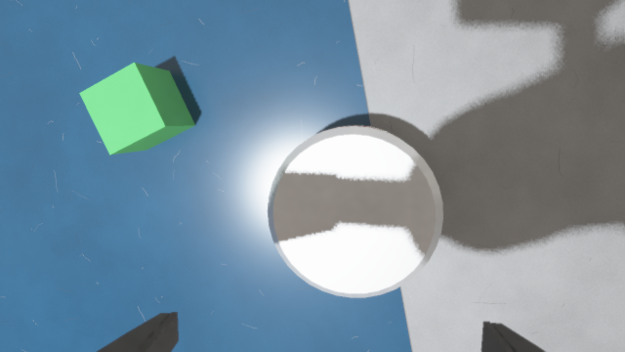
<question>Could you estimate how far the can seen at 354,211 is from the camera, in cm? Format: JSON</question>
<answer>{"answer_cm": 18.9}</answer>
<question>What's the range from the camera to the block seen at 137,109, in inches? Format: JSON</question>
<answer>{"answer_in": 7.8}</answer>
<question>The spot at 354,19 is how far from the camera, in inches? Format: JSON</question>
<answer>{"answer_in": 8.4}</answer>
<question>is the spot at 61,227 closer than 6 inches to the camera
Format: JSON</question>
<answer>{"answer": false}</answer>
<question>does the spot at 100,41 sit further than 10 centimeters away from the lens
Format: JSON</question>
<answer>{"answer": true}</answer>
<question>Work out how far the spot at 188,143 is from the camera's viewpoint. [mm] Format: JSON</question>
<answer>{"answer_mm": 234}</answer>
